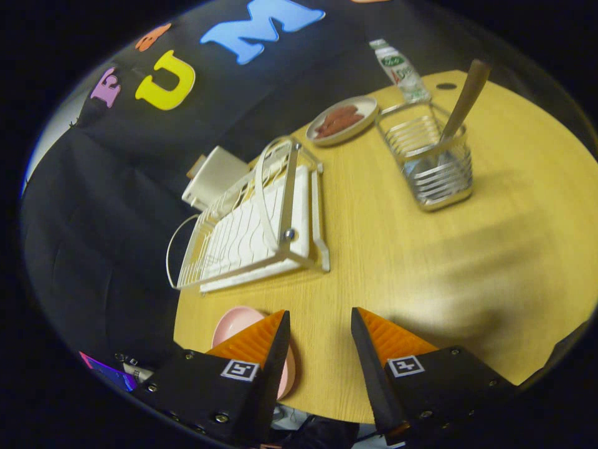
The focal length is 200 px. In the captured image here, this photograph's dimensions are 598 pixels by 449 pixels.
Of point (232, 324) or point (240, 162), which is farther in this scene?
point (240, 162)

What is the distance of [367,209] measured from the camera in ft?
0.88

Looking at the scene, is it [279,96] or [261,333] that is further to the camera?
[279,96]

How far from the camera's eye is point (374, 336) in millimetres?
95

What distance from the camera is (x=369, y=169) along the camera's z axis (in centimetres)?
31.1

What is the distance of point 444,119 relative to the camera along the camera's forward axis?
24.7 centimetres

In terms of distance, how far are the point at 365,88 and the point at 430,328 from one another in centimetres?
69.3

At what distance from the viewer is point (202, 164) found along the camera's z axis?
0.58m

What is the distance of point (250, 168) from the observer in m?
0.75

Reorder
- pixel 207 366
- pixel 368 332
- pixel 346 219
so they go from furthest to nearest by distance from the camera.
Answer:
1. pixel 346 219
2. pixel 368 332
3. pixel 207 366

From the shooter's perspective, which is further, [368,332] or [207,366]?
[368,332]

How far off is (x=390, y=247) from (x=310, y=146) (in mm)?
429

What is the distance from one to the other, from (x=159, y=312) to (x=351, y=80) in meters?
1.31

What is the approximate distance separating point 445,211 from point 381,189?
0.338 feet

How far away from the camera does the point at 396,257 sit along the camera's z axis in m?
0.20

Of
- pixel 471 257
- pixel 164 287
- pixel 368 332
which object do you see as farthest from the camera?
pixel 164 287

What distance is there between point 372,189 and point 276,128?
1.763ft

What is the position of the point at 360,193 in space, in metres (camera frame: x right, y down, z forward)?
(0.092, -0.055, 0.294)

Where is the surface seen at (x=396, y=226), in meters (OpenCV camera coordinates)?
(0.115, 0.001, 0.222)

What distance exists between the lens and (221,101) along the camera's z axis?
1.839 ft

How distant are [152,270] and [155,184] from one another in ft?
1.71

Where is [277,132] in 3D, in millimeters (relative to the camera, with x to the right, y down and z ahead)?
(-86, -380, 669)

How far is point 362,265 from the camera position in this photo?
223 mm
